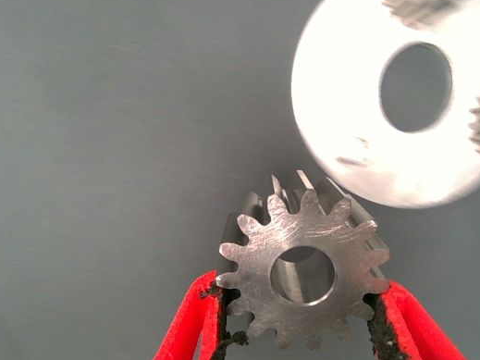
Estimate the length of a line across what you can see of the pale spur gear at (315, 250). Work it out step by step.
True span ≈ 3.6 cm
Endpoints: (249, 312), (362, 208)
Span in pixels = √((362 - 249)² + (312 - 208)²) = 154 px
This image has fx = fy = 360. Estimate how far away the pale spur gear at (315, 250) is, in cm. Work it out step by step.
Depth = focal length × true span / span in pixels = 360 × 3.6 / 154 = 8.4 cm
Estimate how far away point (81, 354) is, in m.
0.228
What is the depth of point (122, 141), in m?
0.207
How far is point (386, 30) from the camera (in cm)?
20.2
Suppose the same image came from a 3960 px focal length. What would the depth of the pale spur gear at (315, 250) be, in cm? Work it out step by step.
Depth = focal length × true span / span in pixels = 3960 × 3.6 / 154 = 92.6 cm
